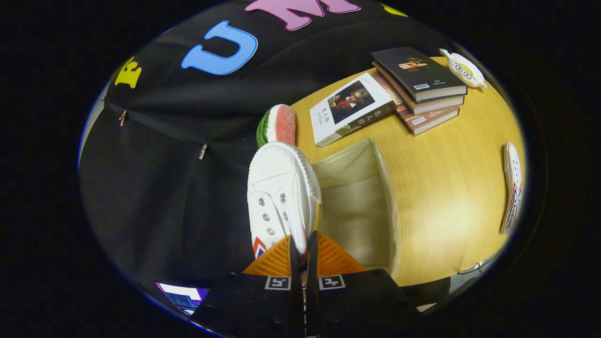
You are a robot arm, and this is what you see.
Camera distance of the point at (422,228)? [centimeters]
24.9
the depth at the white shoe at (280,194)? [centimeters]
14.0
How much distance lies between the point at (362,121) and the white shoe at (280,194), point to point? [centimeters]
34.5
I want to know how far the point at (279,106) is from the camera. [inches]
21.9
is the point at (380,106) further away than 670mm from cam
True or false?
false
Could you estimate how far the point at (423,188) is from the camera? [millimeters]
273
